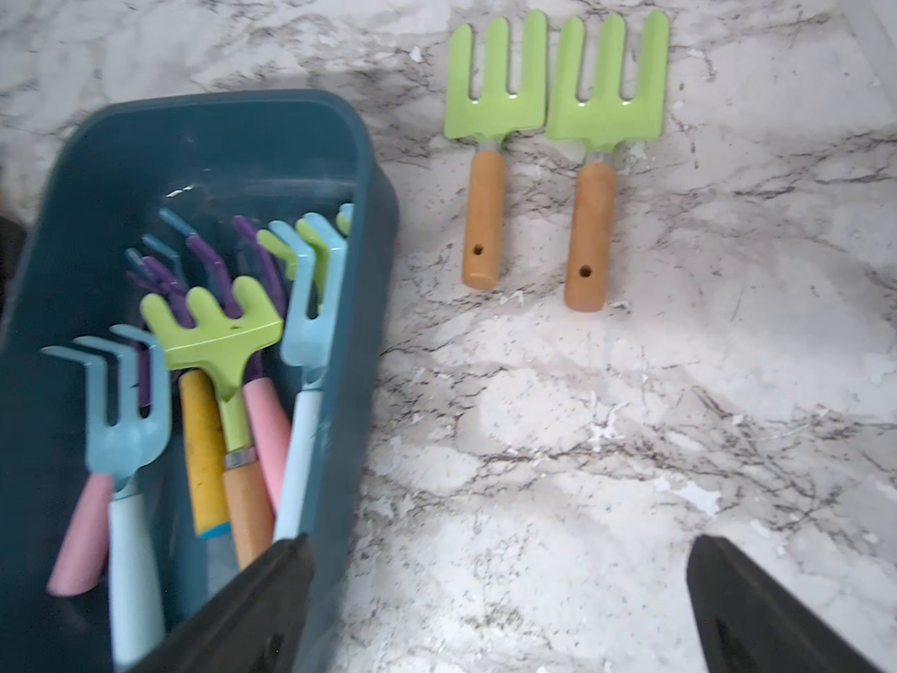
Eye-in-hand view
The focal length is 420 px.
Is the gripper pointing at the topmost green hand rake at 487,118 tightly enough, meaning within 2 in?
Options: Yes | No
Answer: No
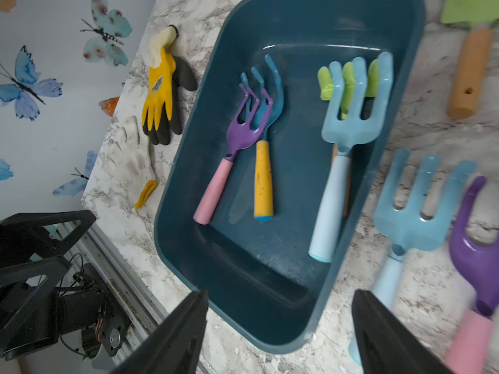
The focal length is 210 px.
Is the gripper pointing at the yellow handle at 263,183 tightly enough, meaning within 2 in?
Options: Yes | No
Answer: Yes
